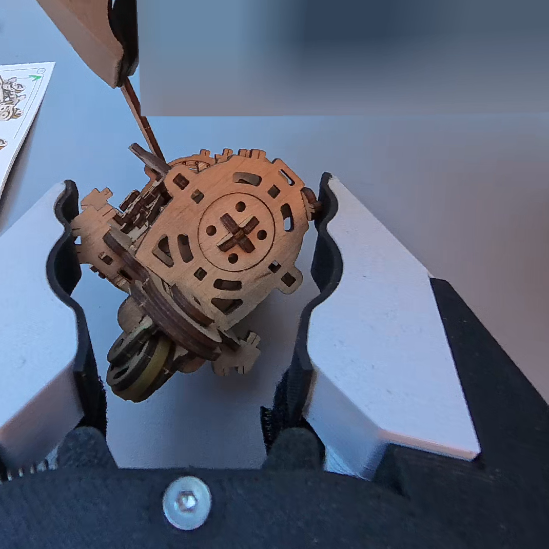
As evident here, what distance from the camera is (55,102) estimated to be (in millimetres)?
247

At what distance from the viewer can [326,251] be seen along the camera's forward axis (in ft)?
0.344

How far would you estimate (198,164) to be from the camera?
0.497 ft

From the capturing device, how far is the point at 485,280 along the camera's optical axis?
210 mm

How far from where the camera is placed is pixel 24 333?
0.072 metres

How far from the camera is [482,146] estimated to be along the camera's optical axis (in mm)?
241

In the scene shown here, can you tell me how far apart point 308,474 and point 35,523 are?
0.033 metres

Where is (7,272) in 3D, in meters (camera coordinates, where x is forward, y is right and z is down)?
(0.083, -0.059, -0.001)

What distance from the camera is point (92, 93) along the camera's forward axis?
9.88 inches

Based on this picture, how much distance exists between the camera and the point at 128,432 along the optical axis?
0.175 m

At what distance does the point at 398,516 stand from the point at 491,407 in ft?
0.090

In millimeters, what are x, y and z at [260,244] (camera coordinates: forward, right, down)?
(127, -6, -11)

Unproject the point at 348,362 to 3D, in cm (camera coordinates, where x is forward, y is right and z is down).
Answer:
(7.8, 1.1, 1.4)

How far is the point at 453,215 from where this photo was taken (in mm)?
223
